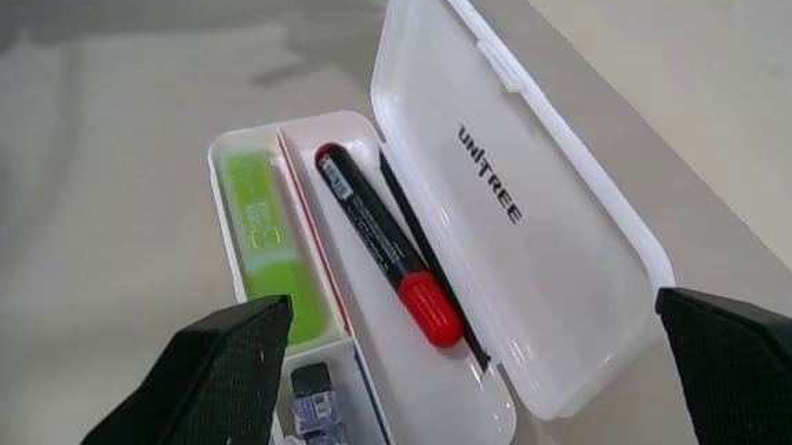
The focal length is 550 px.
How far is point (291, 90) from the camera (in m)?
0.337
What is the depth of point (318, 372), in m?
0.217
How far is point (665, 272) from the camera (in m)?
0.144
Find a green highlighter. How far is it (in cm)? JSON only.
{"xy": [273, 266], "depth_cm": 23.8}
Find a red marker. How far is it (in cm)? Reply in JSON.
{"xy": [400, 262], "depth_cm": 24.3}
